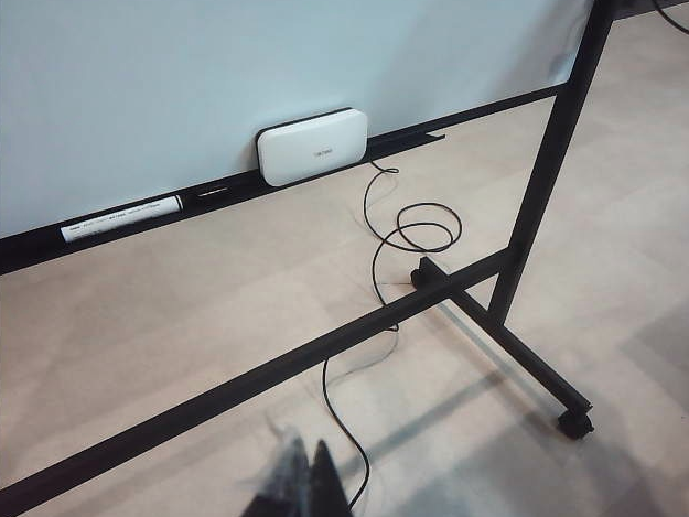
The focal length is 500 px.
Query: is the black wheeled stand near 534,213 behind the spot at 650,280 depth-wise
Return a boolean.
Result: false
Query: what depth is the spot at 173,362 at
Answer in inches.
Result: 47.2 in
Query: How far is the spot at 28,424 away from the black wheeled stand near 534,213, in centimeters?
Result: 112.4 cm
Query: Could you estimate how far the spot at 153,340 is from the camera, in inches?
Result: 49.1 in
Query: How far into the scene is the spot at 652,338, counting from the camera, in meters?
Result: 1.258 m
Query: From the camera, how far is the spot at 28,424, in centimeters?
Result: 107.5 cm
